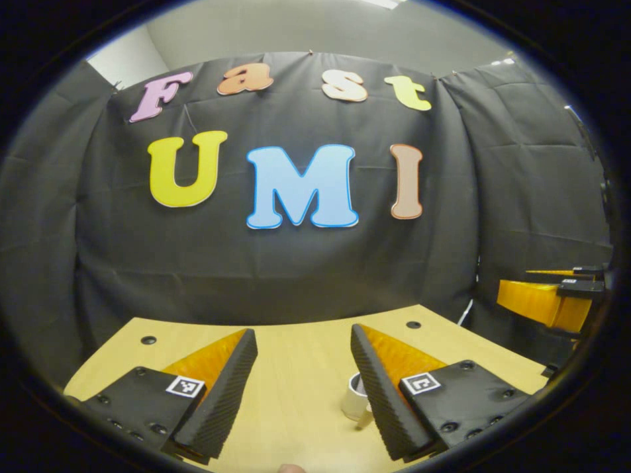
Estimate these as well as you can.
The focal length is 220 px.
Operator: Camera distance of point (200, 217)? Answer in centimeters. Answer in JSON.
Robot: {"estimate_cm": 50.6}
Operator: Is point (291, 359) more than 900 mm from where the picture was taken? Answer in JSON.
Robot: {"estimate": false}
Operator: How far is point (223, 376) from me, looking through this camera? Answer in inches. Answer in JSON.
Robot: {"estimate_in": 2.8}
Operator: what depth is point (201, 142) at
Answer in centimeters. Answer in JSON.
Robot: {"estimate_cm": 46.1}
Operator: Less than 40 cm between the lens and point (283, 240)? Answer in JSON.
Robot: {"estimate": false}
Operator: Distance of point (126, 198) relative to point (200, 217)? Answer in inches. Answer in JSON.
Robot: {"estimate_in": 11.4}
